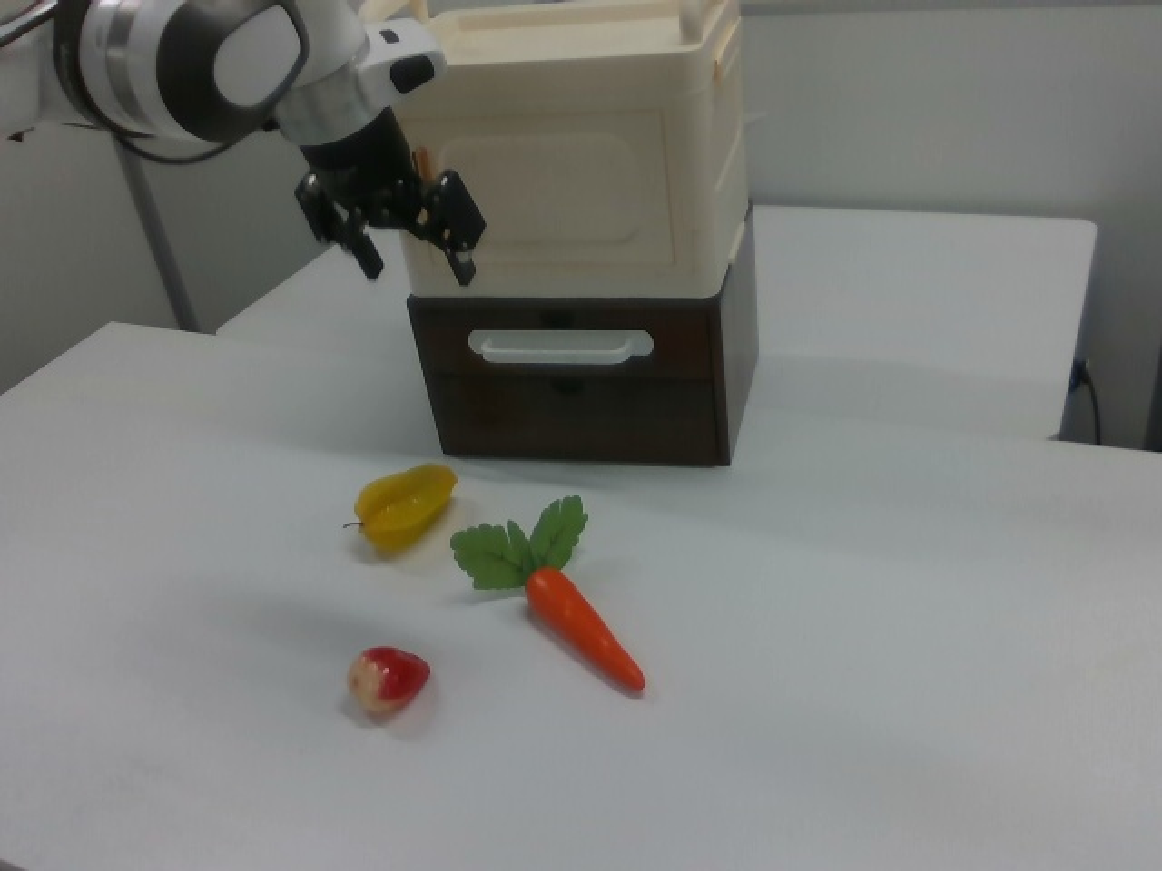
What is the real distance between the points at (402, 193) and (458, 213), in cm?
4.6
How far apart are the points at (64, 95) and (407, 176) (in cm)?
24.4
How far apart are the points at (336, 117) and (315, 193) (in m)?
0.128
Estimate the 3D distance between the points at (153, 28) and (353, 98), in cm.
15.3
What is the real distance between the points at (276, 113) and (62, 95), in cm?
14.0
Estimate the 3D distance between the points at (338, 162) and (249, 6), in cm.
15.4
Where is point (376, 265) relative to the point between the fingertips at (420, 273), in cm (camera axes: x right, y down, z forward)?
-4.0, -0.8, 1.4
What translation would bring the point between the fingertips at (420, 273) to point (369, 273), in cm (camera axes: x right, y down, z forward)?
-4.5, -0.1, 0.5
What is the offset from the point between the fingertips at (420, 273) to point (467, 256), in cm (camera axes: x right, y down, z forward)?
4.5, -0.7, -4.1
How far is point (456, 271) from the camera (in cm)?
91.2
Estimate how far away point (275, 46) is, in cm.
69.1
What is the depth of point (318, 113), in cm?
77.5
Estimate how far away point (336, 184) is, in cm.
83.2
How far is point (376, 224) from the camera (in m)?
0.897
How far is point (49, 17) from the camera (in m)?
0.700
